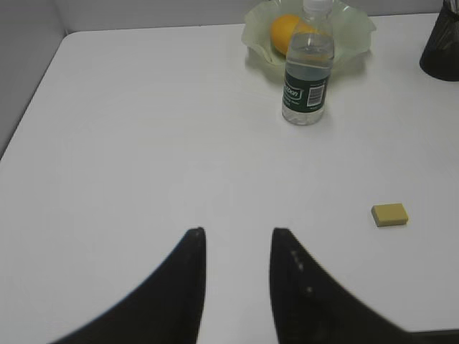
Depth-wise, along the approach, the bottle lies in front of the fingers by 13 inches.
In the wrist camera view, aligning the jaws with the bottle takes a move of 4 inches to the right and 2 inches up.
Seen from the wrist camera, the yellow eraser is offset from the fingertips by 7 inches to the right.
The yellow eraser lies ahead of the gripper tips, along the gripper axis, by 9 inches.
